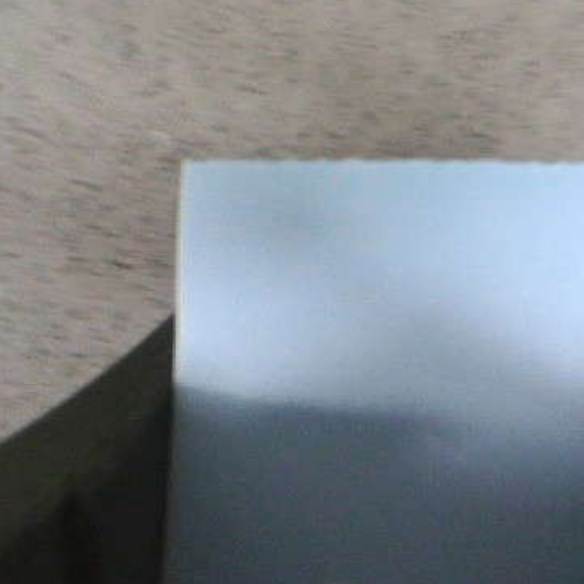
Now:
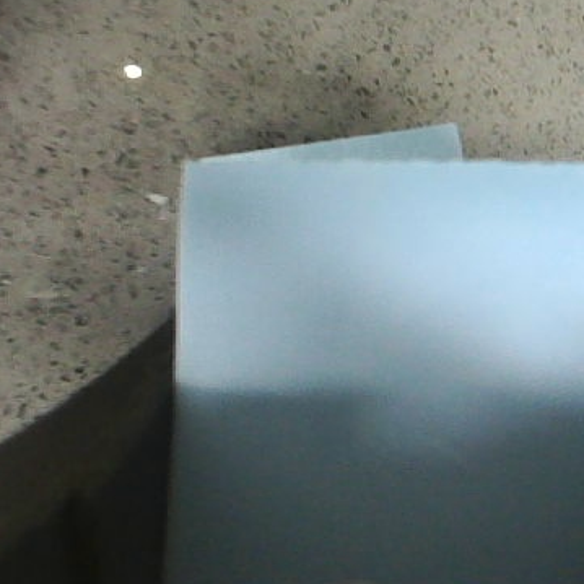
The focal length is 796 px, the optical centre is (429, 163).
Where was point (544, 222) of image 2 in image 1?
moved
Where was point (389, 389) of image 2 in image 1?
moved
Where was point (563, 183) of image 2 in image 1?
moved
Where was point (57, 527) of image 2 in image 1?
on the gripper
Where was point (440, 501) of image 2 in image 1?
moved
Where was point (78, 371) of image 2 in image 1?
out of view
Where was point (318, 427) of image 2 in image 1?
moved
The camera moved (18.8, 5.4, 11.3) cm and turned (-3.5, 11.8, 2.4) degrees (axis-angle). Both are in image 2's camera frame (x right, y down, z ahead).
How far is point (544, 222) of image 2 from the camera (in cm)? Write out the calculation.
Same point in image 1: it moved, so can't triangulate
Estimated depth ≈ 9.5 cm
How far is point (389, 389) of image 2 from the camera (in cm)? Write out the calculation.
Same point in image 1: it moved, so can't triangulate
Estimated depth ≈ 9.2 cm
